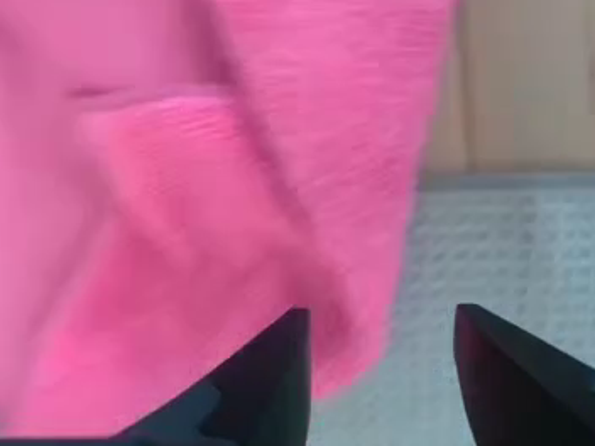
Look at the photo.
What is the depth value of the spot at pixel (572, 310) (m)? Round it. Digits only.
0.19

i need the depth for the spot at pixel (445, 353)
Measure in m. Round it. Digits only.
0.20

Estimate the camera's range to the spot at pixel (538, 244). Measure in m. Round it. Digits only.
0.19

